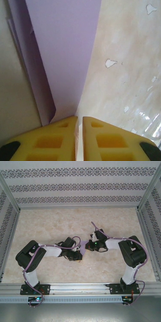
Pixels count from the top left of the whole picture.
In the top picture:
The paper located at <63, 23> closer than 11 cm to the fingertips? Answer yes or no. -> yes
